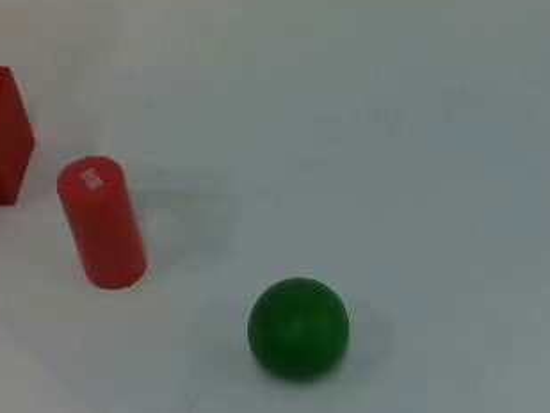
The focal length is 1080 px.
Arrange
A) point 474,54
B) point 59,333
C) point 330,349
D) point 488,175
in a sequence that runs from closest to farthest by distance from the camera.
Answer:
point 330,349
point 59,333
point 488,175
point 474,54

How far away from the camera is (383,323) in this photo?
49.1 centimetres

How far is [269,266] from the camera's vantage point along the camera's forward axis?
52.1cm

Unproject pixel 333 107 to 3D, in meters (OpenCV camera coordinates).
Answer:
(0.032, -0.054, 0.601)

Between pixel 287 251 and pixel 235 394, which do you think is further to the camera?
pixel 287 251

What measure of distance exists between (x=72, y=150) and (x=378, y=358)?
0.212 metres

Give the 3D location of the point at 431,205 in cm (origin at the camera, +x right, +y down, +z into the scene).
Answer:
(7.9, -0.1, 54.2)

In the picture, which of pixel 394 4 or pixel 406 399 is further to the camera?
pixel 394 4

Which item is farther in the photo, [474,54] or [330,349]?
[474,54]

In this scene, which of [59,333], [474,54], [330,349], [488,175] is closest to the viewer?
[330,349]

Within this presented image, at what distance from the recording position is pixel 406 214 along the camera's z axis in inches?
21.23

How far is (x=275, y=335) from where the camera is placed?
1.493 feet

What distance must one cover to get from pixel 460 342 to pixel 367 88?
0.186 meters

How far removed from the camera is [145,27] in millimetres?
662

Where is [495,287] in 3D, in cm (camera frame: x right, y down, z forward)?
(10.3, 3.8, 50.1)

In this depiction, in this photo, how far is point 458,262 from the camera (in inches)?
20.23

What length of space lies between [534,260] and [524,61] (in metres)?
0.154

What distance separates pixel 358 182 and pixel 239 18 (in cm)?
15.8

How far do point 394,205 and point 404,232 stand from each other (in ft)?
0.063

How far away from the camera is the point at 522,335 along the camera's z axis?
0.480 metres

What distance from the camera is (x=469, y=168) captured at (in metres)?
0.560

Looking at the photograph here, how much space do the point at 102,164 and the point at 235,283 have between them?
83 millimetres

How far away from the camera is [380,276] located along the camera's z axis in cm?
51.1
